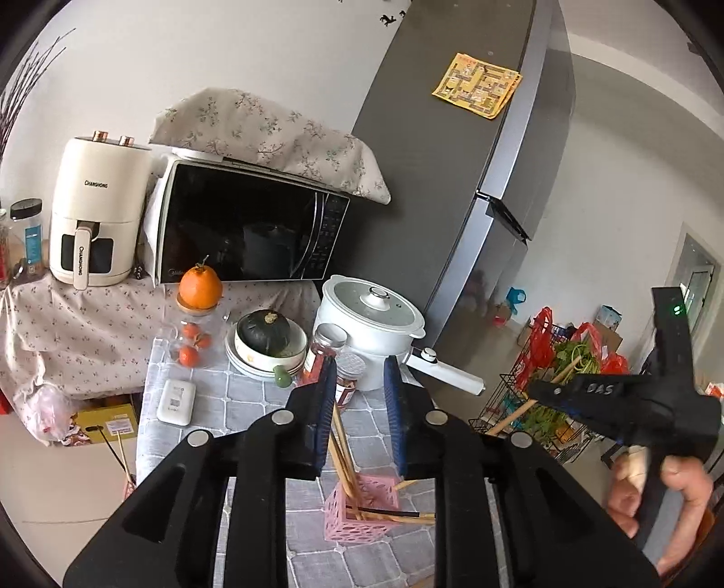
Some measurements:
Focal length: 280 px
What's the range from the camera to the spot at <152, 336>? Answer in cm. 51.6cm
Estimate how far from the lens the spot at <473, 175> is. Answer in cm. 66.2cm
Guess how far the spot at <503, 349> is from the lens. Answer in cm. 204.6cm
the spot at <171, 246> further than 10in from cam yes
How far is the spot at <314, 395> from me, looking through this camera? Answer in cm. 9.3cm
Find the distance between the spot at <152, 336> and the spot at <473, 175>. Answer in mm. 911mm
